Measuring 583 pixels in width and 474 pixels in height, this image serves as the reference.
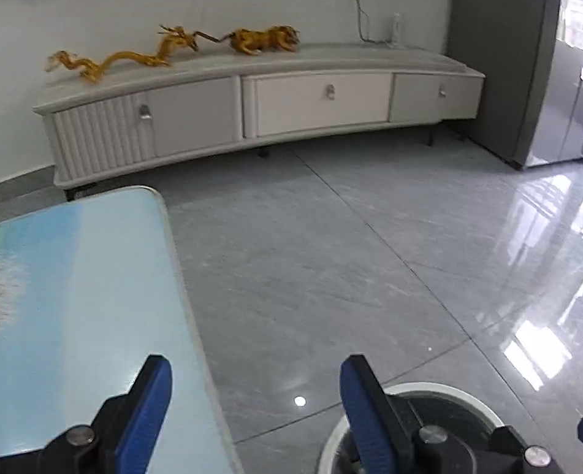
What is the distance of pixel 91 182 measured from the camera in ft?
3.53

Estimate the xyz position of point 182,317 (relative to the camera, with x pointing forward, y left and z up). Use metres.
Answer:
(0.248, 0.075, -0.055)

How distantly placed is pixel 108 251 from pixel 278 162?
115.8 cm

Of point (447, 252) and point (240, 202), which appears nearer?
point (447, 252)

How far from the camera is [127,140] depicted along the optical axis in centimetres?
105.3

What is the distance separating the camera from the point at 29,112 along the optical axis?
42.50 inches

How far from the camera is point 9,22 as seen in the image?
85.2 cm

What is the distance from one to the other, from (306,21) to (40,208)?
4.141 feet

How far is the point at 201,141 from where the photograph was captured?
1179 mm

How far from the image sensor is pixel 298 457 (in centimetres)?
58.3

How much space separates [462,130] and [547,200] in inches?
23.62

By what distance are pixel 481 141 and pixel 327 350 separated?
1474 millimetres

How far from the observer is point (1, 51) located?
89.6cm

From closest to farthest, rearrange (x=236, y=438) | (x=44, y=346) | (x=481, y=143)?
(x=44, y=346) < (x=236, y=438) < (x=481, y=143)

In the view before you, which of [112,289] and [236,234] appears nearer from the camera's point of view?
[112,289]

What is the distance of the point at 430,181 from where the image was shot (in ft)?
4.54

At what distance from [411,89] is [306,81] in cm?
48.5

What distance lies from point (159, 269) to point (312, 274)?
694mm

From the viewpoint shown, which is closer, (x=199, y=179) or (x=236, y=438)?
(x=236, y=438)

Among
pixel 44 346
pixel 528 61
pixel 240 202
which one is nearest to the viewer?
pixel 44 346

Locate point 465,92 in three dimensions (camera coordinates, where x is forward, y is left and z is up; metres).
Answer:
(1.525, -0.814, 0.676)

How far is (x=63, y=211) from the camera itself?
0.34m

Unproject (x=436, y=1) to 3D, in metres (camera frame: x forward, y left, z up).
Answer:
(1.524, -0.748, 1.185)
